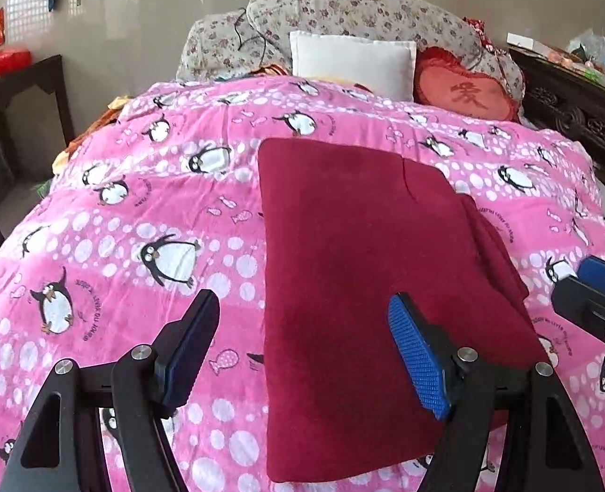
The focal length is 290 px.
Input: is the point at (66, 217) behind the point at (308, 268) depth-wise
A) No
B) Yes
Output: B
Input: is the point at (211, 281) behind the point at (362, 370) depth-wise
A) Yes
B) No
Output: A
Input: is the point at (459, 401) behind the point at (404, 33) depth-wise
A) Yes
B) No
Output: B
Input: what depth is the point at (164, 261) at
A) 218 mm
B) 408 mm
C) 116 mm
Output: A
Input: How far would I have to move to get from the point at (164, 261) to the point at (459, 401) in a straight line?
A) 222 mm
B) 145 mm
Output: A
